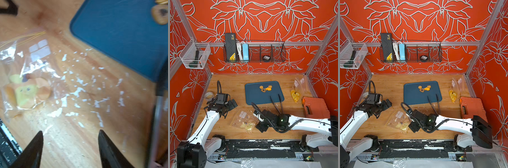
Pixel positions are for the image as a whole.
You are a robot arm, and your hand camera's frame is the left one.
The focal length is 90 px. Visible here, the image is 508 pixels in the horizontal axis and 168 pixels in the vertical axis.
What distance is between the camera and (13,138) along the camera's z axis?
0.703 ft

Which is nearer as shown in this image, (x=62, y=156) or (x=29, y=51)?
(x=62, y=156)

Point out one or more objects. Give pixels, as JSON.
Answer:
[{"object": "clear resealable bag", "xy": [26, 73]}]

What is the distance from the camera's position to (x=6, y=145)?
0.694ft

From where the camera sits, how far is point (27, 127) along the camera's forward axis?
219 millimetres

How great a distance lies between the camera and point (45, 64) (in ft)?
0.822

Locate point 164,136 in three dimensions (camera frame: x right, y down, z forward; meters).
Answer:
(0.160, 0.100, 0.219)

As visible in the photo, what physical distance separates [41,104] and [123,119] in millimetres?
196

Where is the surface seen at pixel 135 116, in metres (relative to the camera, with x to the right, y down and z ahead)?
(0.110, 0.066, 0.226)

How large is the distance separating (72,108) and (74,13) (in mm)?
262

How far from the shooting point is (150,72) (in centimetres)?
24.1

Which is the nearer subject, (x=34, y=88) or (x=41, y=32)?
(x=34, y=88)

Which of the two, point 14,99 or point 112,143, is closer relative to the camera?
point 112,143

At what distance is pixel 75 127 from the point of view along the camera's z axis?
0.722 ft

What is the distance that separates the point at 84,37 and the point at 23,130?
27.8cm

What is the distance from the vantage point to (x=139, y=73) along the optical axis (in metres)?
0.241

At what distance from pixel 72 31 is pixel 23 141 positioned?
299mm

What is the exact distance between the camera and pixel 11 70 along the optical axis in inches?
9.72
